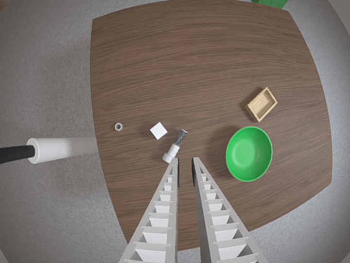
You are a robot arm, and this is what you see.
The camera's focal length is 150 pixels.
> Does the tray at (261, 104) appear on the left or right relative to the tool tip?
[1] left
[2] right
[2]
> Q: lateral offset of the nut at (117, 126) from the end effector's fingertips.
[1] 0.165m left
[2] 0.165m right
[1]
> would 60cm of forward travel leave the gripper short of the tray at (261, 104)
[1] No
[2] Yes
[1]
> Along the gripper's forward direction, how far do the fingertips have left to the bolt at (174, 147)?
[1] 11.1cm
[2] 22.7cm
[2]
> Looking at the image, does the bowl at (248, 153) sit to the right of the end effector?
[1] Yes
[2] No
[1]
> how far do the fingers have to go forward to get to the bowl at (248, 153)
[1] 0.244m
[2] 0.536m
[1]
